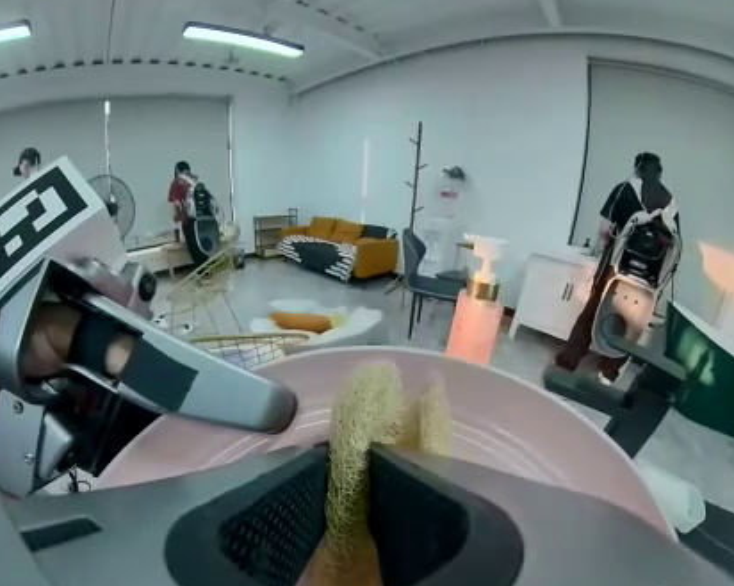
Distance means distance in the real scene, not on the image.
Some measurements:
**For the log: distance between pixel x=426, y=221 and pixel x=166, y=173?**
3.60 metres

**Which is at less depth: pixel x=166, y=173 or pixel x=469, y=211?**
pixel x=469, y=211

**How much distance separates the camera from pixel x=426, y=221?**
2.82 metres

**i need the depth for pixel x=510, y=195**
2.34 metres

